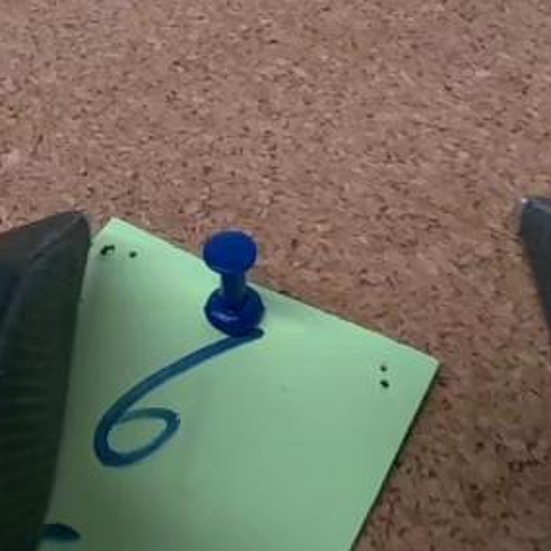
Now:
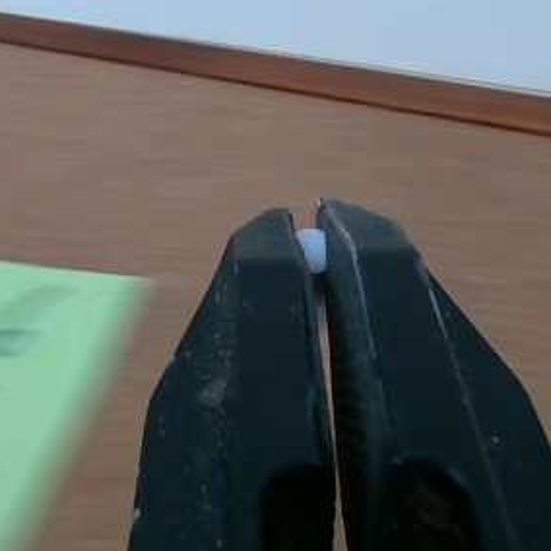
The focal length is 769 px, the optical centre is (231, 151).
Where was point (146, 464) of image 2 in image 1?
on the gripper
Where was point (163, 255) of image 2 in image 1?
[400, 214]
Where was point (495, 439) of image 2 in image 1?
on the gripper
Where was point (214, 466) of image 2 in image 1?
on the gripper
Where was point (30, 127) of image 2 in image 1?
out of view
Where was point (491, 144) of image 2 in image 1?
out of view
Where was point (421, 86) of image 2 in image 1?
out of view
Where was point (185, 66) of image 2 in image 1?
out of view
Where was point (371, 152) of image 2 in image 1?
out of view
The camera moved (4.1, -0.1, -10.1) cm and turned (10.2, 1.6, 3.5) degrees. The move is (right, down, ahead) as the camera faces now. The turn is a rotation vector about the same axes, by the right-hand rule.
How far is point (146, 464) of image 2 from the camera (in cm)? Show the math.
Same point in image 1: it moves with the camera, so can't triangulate
Depth: about 6.3 cm
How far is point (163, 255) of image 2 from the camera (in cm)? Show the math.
Same point in image 1: (400, 214)
Lens distortion: small
With the camera's turn undone = (400, 214) rotated by (-10.2, -1.6, -3.5) degrees = (390, 344)
Disparity in x = 390 - 163 = 227 px
Pixels from centre = 390 - 231 = 159 px
Depth = (focal length * move right - pixels from centre * move ahead) / disparity = (769 * 4.1 - 159 * (-10.1)) / 227 = (3152.9 - (-1605.9)) / 227 = 4758.8 / 227 = 21.0 cm
